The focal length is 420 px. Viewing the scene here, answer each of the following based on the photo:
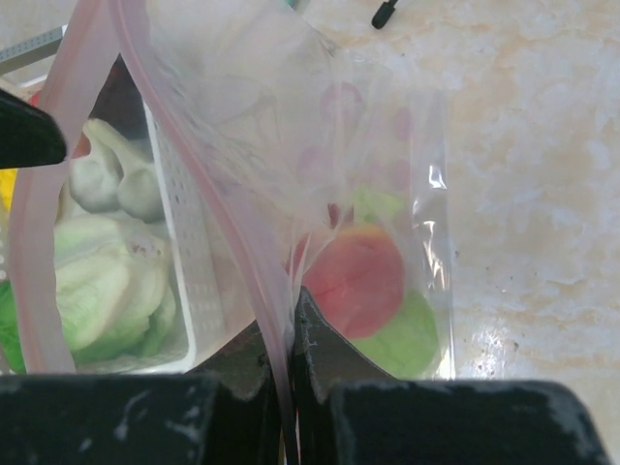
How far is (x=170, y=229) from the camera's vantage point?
0.303m

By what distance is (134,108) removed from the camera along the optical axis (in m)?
0.357

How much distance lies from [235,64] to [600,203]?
333 mm

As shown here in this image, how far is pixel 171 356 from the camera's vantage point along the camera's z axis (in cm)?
31.1

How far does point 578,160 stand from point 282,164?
0.244 m

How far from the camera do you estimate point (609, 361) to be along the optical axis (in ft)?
1.033

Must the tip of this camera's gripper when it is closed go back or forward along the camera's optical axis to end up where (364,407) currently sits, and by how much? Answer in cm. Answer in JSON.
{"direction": "back", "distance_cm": 11.7}

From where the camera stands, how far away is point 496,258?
33.9cm

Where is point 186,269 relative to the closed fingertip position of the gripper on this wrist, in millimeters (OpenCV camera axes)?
(-85, 6, 159)

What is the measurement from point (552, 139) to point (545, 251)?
9.1 centimetres

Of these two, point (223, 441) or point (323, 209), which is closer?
point (223, 441)

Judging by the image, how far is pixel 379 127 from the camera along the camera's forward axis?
369 millimetres

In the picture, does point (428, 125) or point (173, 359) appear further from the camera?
point (428, 125)

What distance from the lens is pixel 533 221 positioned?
337 millimetres

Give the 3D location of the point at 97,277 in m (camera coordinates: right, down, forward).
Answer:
(-0.141, 0.030, 0.274)

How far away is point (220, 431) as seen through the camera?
3.7cm

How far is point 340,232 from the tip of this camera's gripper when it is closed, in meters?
0.220

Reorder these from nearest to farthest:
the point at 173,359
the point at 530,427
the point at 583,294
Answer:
the point at 530,427
the point at 173,359
the point at 583,294

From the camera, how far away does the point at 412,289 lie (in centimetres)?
34.8

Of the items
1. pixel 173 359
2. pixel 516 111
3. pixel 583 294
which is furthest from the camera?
pixel 516 111

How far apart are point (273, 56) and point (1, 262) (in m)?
0.321

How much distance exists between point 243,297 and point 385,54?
0.827 feet

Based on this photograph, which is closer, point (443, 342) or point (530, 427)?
point (530, 427)

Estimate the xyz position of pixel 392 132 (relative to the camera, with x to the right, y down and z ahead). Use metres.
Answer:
(0.072, -0.087, 0.367)

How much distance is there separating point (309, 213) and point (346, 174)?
4.7 centimetres

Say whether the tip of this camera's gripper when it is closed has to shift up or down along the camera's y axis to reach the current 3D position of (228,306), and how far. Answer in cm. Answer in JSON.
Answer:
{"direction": "down", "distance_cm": 4.5}

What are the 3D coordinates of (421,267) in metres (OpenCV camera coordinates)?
(0.093, 0.029, 0.349)
